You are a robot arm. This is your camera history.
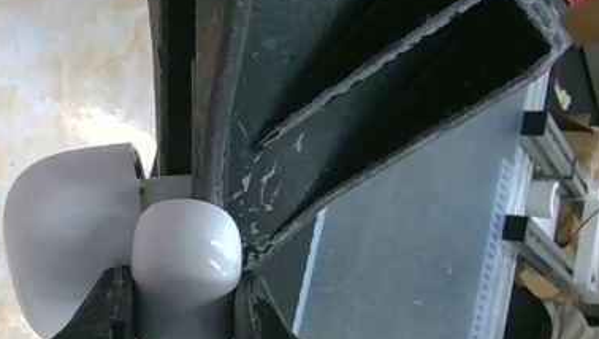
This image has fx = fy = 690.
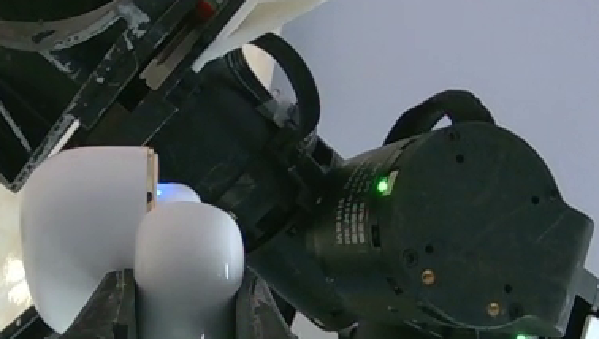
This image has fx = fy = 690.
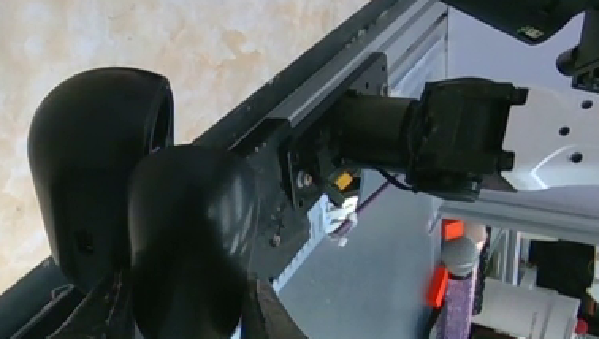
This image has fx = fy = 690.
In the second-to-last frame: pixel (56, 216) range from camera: 13.6 centimetres
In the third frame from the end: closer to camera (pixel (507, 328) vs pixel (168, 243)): pixel (168, 243)
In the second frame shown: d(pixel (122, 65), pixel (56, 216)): 8.8 centimetres
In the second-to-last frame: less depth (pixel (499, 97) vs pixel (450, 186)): pixel (450, 186)
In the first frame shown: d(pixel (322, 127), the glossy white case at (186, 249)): 3.5 centimetres
